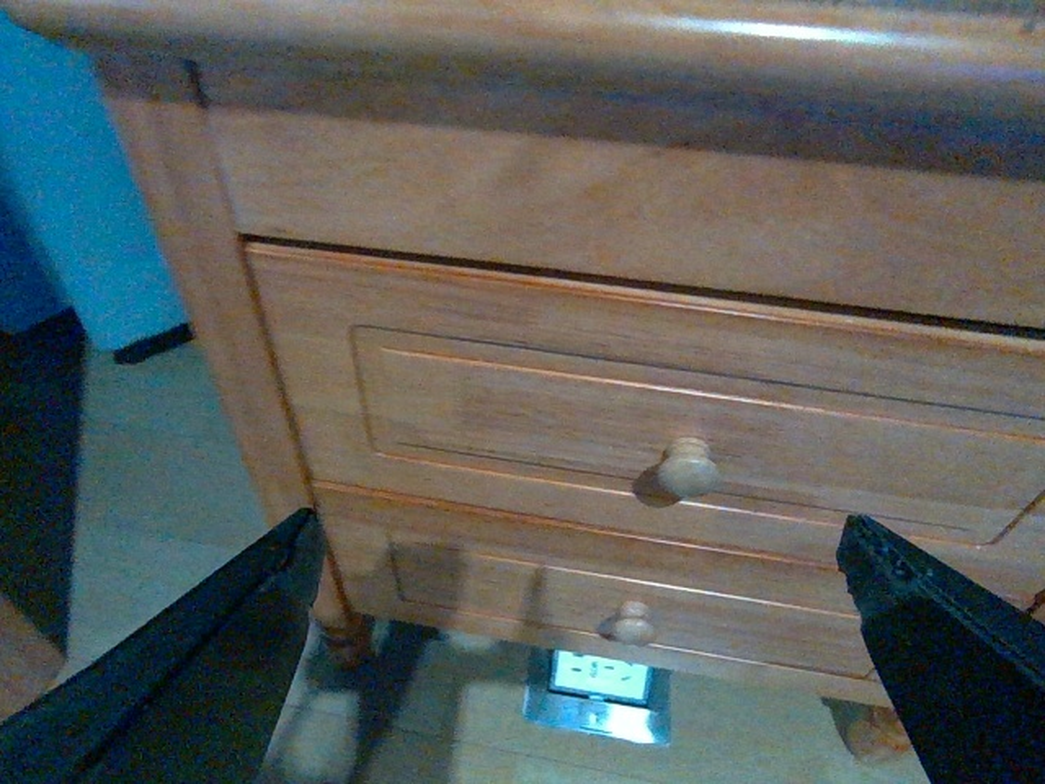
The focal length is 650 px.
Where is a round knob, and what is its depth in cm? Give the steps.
Pixel: (688, 472)
Edges: (676, 439), (695, 497)
Size in pixels = √((695 − 676)² + (497 − 439)²) = 61 px
Real size ≈ 2.5 cm
Depth = focal length × real size / size in pixels = 650 × 2.5 / 61 = 26.6 cm
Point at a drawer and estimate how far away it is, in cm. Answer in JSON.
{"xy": [451, 559], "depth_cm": 37.1}
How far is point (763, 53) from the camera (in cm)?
14.9
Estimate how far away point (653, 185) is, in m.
0.195
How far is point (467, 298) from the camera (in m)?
0.241
